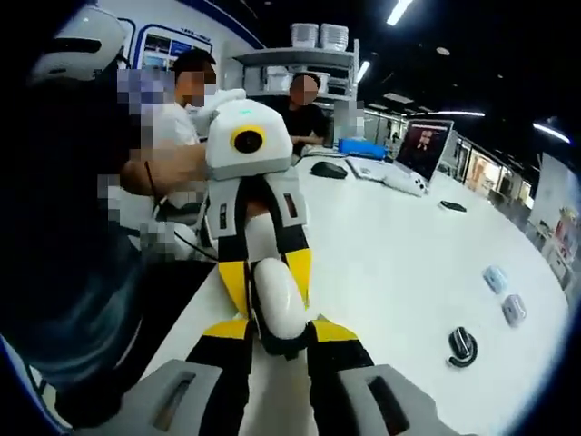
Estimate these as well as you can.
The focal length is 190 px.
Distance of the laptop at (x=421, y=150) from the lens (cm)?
Roughly 51.4 centimetres from the viewpoint.
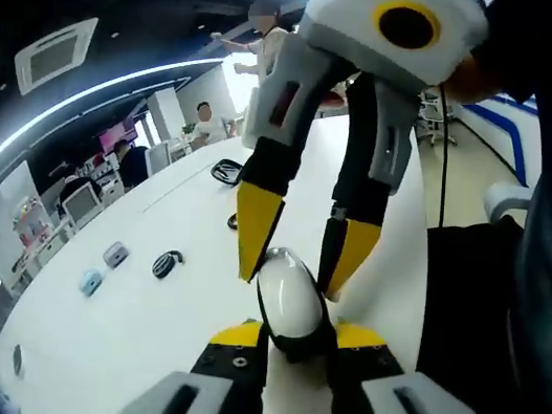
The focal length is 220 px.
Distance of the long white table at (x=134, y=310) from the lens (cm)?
Roughly 17.9 centimetres from the viewpoint.
